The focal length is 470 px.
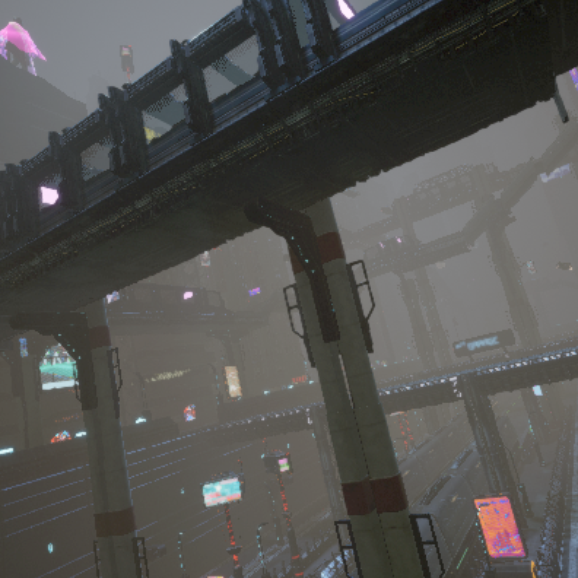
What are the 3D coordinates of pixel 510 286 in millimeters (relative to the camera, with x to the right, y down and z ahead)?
(33641, -432, 68777)

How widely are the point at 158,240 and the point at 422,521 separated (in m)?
22.9

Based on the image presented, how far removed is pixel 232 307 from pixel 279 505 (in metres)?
31.4

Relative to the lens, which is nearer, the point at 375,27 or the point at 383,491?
the point at 375,27

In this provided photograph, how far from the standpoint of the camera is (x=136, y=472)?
40.2 m

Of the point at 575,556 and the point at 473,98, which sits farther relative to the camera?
the point at 575,556

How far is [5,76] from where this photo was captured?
53.6m

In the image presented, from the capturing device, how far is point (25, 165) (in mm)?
17842

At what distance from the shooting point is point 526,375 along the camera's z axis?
105ft

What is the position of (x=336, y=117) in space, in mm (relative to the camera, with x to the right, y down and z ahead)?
(1251, -4448, 11918)

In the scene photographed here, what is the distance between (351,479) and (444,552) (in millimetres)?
15211

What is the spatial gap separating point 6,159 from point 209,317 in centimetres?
2734

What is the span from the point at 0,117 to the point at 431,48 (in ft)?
180

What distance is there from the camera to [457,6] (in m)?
9.81

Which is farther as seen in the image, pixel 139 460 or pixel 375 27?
pixel 139 460

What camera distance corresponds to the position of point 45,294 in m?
20.9

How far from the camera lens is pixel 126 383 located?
59933mm

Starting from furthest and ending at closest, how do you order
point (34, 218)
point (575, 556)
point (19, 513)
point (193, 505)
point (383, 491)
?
point (193, 505), point (19, 513), point (575, 556), point (34, 218), point (383, 491)

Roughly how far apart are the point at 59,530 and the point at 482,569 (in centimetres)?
2839

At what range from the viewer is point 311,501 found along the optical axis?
5905 centimetres

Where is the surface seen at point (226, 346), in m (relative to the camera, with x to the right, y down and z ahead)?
(-7.71, 7.22, 60.19)

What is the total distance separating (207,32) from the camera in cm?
1322

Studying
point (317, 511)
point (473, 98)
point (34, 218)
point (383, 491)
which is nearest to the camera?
point (473, 98)
